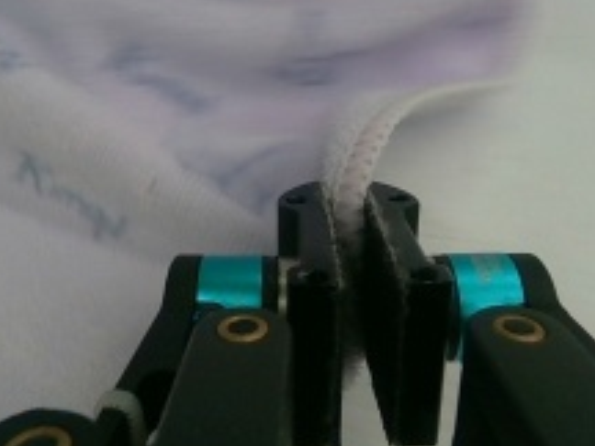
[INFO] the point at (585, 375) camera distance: 61 millimeters
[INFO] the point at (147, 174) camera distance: 101 millimeters
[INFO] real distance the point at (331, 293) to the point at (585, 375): 29 millimeters
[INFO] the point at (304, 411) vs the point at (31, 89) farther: the point at (31, 89)
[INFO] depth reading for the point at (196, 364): 61 millimeters
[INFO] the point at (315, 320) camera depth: 76 millimeters
